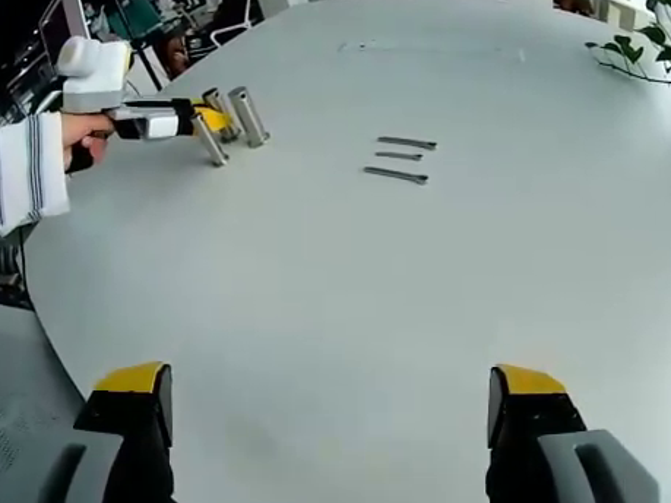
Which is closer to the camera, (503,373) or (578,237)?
(503,373)

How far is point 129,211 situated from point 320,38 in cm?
47.3

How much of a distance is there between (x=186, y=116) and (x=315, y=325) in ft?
0.766

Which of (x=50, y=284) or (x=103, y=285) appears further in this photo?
(x=50, y=284)

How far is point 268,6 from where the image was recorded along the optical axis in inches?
104.64

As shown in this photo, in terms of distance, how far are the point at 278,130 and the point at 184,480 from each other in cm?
33.0

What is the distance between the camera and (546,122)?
0.794 ft

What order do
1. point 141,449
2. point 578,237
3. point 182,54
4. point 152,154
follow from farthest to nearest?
1. point 182,54
2. point 152,154
3. point 578,237
4. point 141,449

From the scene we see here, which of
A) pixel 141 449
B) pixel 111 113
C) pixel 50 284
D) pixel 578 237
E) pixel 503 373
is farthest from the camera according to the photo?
pixel 50 284

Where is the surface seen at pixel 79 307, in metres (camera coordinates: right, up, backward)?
(-0.257, -0.062, -0.232)

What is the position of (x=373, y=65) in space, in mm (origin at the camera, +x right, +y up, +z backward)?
(57, 258, -374)

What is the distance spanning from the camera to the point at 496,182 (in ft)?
0.698

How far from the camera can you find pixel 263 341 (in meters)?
0.181

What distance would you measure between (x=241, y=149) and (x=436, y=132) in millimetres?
201

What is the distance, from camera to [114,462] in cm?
4.0

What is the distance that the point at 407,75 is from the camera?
0.338 meters

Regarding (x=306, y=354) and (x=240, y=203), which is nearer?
(x=306, y=354)

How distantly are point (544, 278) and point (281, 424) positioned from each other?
177 millimetres

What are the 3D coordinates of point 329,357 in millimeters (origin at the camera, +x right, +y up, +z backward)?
(-3, -60, -168)

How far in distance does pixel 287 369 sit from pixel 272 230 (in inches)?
4.25

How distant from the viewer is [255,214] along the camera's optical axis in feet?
0.810

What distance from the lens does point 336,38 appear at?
0.485m

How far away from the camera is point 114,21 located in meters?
1.105
